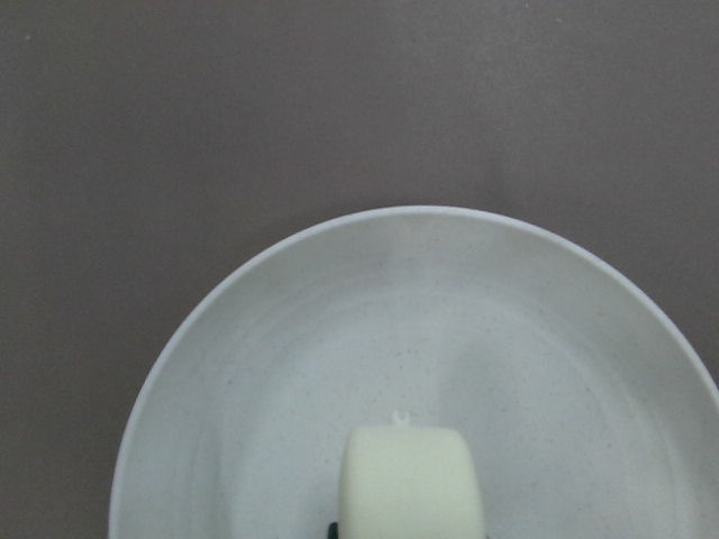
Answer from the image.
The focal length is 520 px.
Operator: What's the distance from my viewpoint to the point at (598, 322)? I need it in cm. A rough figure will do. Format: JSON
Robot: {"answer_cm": 18}
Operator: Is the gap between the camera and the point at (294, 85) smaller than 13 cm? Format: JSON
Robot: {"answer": false}
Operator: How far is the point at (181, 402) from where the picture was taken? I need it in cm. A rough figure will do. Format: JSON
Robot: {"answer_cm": 17}
